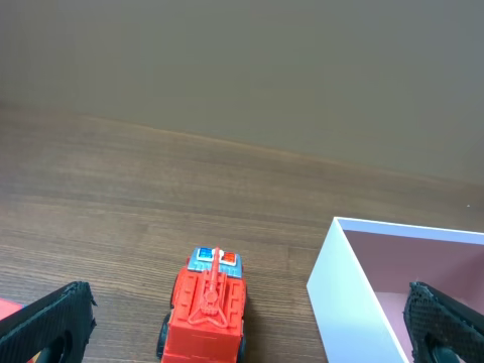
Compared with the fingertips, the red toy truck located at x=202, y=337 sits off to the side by 0.029 metres to the left.
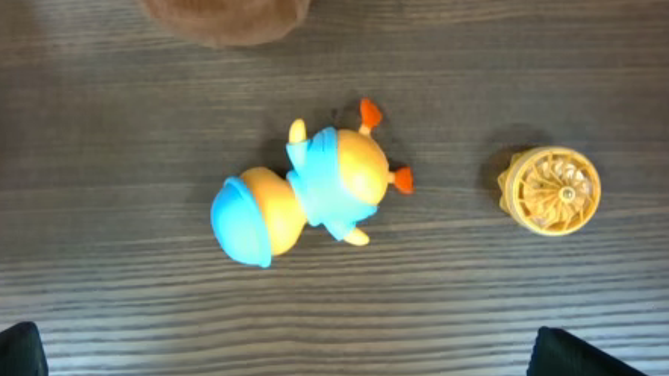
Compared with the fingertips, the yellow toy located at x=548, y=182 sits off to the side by 0.143 metres to the right.
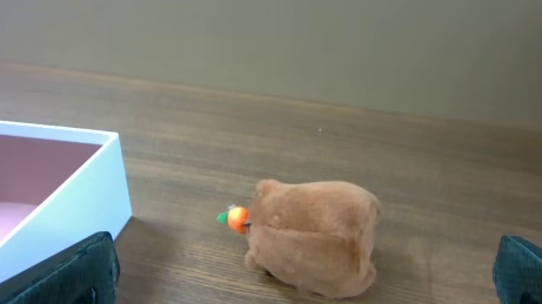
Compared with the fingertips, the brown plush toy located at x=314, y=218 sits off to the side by 0.003 metres to the right.
